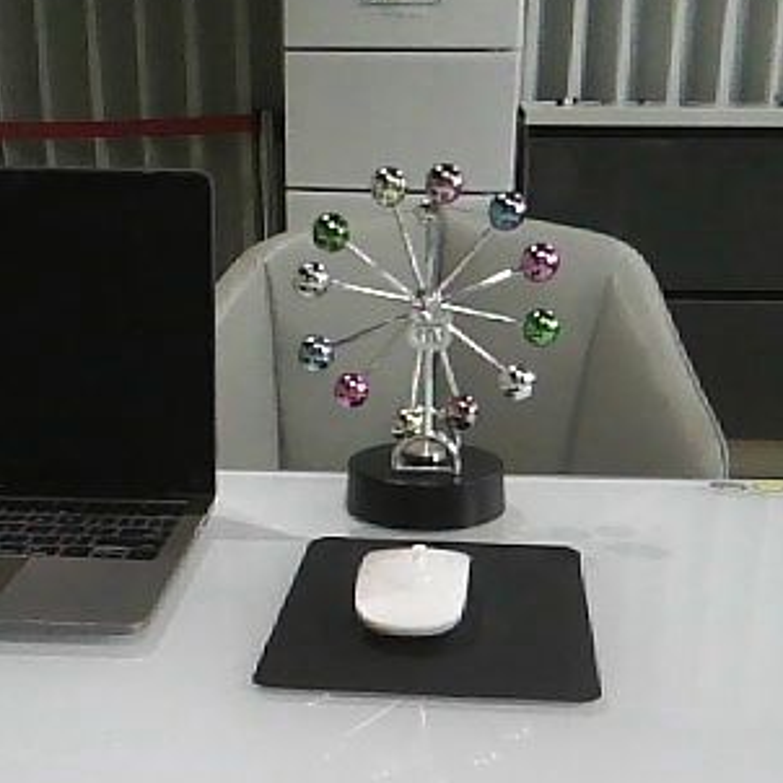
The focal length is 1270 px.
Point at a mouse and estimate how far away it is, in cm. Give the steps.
Pixel: (408, 589)
Endpoints: (356, 585), (464, 594)
Size in pixels = √((464 - 356)² + (594 - 585)²) = 108 px
True size ≈ 5.5 cm
Depth = focal length · true size / size in pixels = 1270 · 5.5 / 108 = 64.7 cm
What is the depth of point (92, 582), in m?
0.704
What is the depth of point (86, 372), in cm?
80.8
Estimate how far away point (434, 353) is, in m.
0.792
